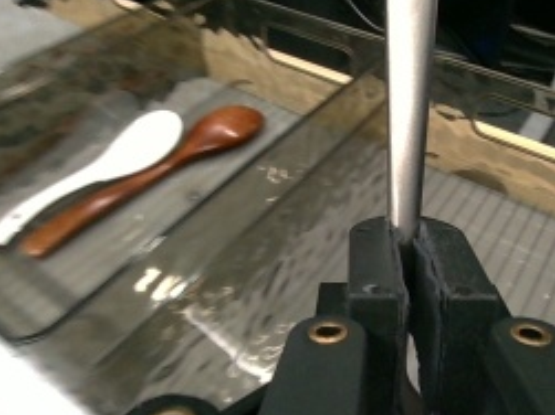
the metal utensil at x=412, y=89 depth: 8.1 centimeters
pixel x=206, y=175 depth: 34.2 centimeters
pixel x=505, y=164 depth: 29.6 centimeters
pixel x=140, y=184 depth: 33.1 centimeters
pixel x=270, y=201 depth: 24.7 centimeters
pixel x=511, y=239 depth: 27.4 centimeters
